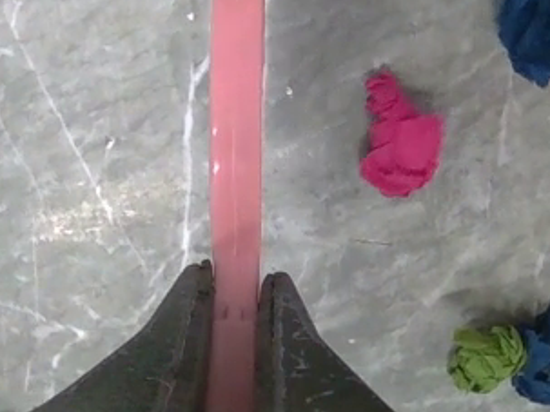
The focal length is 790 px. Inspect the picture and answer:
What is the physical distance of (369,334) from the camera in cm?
36.9

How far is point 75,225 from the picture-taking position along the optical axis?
341mm

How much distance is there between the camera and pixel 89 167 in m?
0.332

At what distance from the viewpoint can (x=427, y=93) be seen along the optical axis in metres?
0.327

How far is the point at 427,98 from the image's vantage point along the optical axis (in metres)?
0.328

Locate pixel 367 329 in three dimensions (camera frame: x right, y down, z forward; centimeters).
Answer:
(4.3, 5.7, 36.8)

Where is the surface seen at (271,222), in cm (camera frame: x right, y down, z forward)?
(-0.1, 0.7, 34.5)

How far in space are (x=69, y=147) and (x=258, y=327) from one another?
0.234m

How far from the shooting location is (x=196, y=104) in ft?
1.063

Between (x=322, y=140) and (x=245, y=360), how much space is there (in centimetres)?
23.6

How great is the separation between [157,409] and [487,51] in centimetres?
27.3

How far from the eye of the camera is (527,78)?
326mm

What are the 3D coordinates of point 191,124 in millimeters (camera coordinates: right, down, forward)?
(-35, -34, 327)

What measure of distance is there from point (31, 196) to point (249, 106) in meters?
0.215

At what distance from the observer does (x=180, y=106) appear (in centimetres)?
32.4

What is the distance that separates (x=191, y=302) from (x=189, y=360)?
24 millimetres

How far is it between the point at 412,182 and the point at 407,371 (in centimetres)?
10.4

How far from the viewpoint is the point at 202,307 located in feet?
0.391
